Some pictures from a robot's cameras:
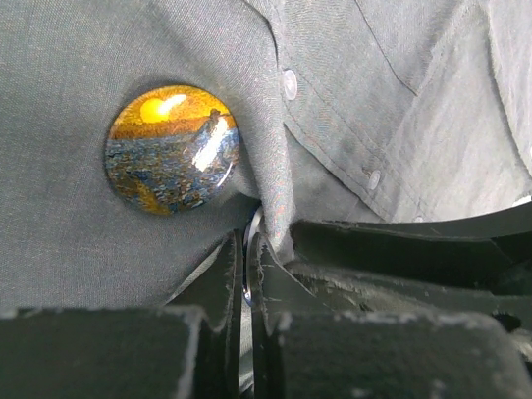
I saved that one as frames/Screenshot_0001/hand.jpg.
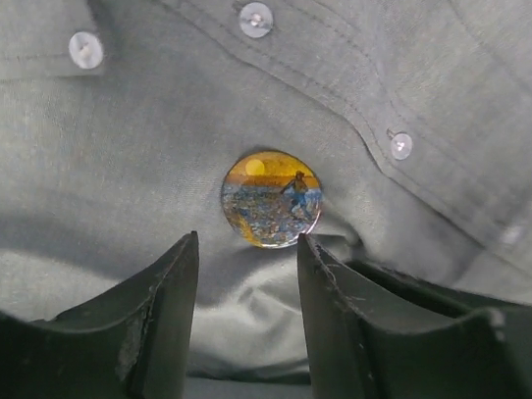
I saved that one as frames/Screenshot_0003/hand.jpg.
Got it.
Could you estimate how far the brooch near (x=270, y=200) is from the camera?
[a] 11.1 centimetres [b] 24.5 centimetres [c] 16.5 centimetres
c
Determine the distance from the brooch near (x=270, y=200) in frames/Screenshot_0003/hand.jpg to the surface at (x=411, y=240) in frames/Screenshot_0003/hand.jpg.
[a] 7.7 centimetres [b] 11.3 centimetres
a
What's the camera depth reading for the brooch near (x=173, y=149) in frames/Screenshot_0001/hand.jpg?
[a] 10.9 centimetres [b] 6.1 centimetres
a
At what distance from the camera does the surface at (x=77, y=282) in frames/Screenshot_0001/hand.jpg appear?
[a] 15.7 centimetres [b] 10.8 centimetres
b
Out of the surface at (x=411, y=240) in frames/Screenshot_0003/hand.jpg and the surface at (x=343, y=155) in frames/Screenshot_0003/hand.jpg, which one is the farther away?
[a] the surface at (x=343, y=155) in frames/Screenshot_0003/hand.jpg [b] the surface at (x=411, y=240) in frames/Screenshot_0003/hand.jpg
b
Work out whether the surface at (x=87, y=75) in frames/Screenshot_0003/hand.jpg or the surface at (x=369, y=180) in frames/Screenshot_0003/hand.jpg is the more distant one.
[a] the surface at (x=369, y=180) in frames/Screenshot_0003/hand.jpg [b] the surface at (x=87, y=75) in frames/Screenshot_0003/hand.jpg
a
